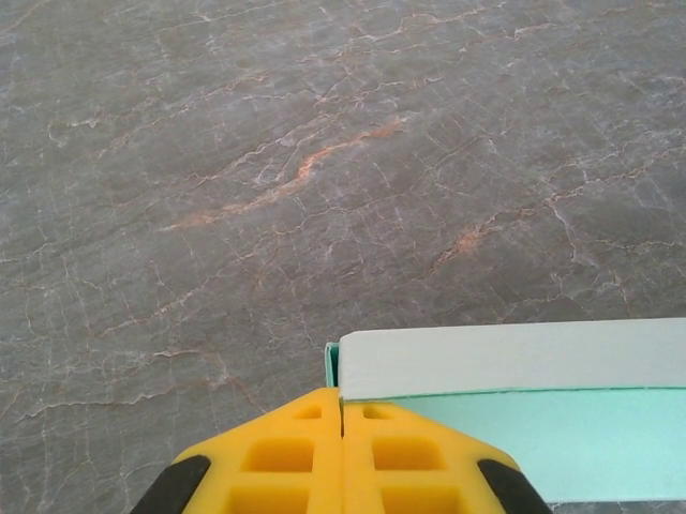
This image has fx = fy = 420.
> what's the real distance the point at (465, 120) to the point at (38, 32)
0.363 metres
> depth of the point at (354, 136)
0.291 metres
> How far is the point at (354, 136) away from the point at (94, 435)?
0.232 metres
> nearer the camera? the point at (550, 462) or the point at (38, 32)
The point at (550, 462)
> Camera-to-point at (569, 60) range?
0.324 metres
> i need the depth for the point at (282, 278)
0.242 metres
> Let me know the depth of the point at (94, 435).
0.204 metres
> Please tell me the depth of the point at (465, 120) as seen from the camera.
0.297 metres
